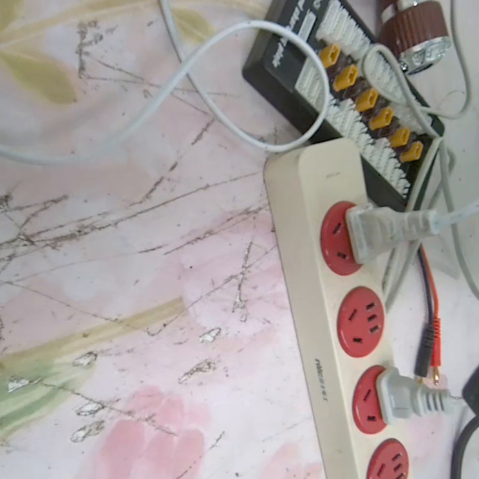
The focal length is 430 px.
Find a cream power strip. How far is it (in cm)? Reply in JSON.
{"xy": [314, 178], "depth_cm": 22.1}
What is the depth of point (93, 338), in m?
0.192
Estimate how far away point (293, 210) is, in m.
0.227
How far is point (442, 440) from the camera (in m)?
0.344
